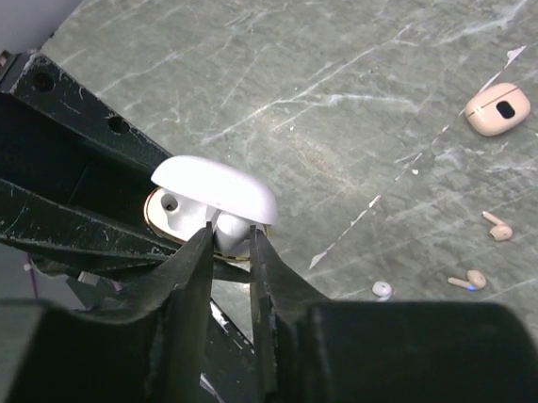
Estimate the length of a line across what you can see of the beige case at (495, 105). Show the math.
True span ≈ 4.5 cm
Opposite edges: (487, 88), (508, 129)
Apparent span = √((508 − 487)² + (129 − 88)²) = 46 px
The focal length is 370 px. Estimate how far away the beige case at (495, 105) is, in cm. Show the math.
Depth = focal length × true span ÷ apparent span = 370 × 4.5 ÷ 46 = 36.2 cm
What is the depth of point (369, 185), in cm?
40.0
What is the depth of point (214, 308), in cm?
41.9
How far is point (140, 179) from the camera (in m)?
0.18
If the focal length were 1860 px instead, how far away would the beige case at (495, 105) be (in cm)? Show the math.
Depth = focal length × true span ÷ apparent span = 1860 × 4.5 ÷ 46 = 182.0 cm
